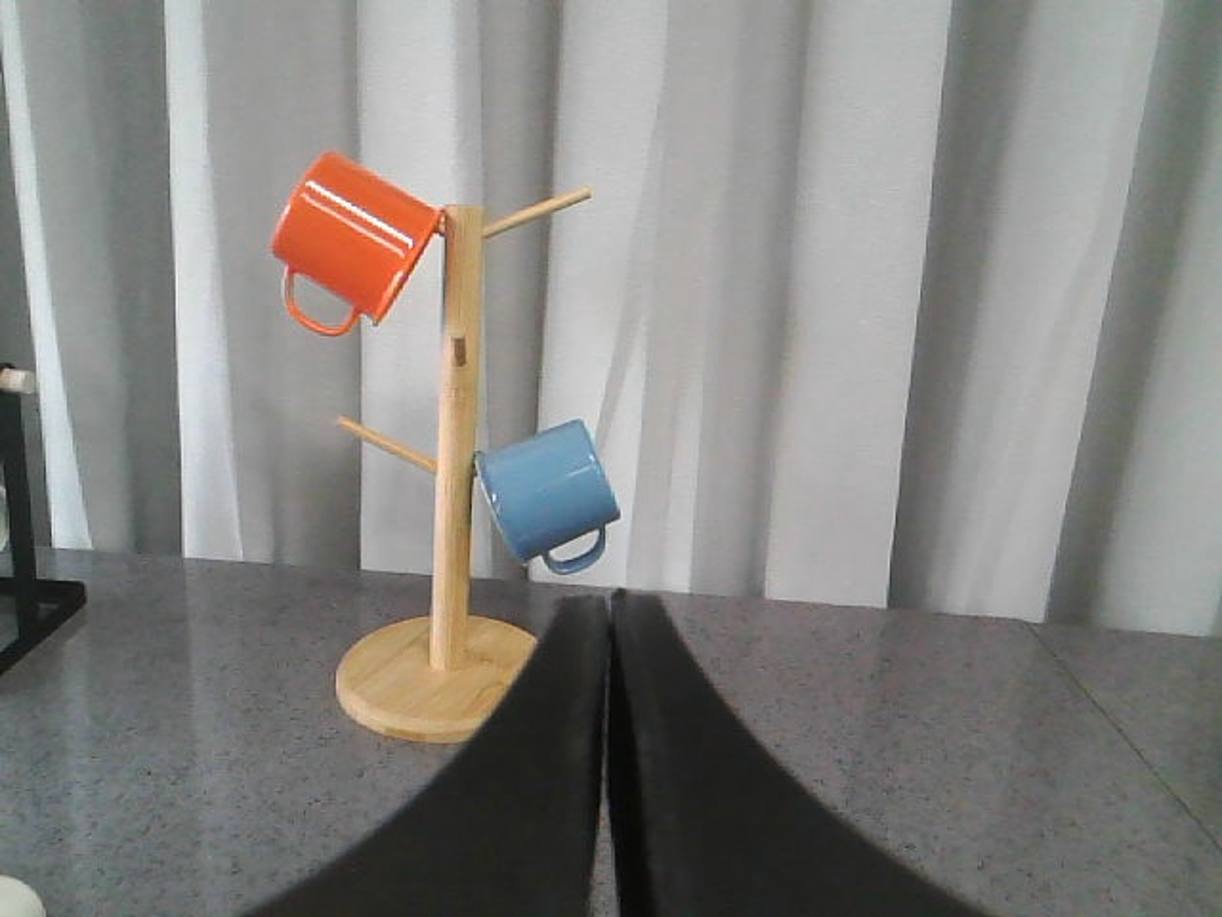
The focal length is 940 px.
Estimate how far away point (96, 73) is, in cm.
65.8
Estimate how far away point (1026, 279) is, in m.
0.655
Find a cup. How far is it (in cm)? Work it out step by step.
Position in the image: (354, 230)
Opposite edges: (281, 217), (401, 284)
Apparent span = √((401 − 281)² + (284 − 217)²) = 137 px
True span ≈ 6.8 cm
Distance from the camera = focal length × true span / apparent span = 940 × 6.8 / 137 = 46.7 cm
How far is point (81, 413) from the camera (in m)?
0.706
